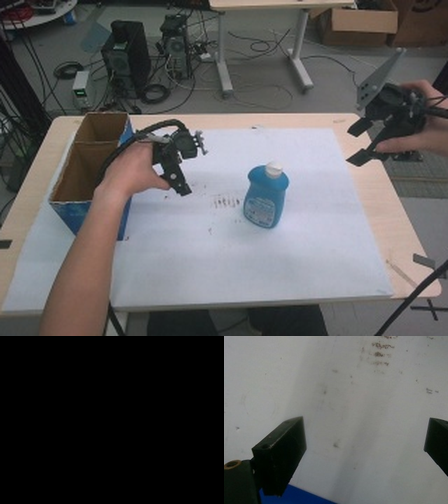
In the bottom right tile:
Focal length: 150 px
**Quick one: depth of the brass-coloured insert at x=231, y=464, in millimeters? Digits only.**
72

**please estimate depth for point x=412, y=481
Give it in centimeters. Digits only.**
20.1

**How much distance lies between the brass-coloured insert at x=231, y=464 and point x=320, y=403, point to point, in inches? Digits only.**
6.0

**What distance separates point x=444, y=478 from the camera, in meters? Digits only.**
0.192

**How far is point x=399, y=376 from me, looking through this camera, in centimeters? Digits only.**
18.9

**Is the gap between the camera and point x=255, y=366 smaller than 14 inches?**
yes

